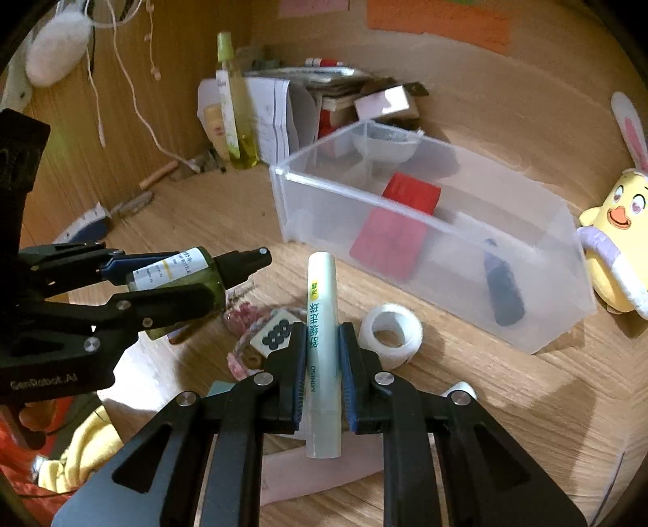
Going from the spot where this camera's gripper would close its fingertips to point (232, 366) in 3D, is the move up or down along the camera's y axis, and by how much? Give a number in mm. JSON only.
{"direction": "down", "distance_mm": 24}

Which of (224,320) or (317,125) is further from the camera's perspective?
(317,125)

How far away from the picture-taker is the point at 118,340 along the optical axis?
0.068 m

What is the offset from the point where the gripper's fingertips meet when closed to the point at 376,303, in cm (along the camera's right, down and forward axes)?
(4.1, -1.0, 5.4)

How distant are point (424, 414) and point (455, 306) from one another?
4.87 inches

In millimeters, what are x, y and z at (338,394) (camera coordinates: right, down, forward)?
(8, 55, 99)

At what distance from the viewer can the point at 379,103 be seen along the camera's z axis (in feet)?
0.856

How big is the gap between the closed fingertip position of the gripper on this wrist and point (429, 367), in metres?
0.080

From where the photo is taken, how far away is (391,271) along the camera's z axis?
0.599 ft

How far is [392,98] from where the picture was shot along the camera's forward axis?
249 millimetres

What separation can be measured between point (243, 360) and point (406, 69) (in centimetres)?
40.1

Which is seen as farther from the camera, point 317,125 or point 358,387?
point 317,125

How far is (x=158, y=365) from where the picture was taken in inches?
5.90

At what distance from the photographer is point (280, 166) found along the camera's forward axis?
0.577ft

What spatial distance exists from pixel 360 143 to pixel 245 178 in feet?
0.536

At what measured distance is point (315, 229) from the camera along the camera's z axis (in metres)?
0.199

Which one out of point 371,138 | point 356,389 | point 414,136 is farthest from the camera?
point 371,138

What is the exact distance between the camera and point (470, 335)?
0.159 metres

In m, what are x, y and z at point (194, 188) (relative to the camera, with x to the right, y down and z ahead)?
(-0.182, -0.117, 0.316)

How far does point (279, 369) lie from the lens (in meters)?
0.084

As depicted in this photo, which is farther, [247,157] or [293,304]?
[247,157]

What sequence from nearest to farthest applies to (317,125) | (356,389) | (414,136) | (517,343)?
(356,389), (517,343), (414,136), (317,125)

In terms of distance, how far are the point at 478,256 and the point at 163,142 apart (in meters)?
0.469

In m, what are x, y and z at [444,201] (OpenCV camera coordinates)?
(0.147, -0.080, 0.262)

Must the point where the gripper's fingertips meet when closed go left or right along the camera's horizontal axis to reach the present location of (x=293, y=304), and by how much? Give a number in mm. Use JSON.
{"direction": "left", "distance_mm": 21}

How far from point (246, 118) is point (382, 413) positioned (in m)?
0.364

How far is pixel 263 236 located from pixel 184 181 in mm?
218
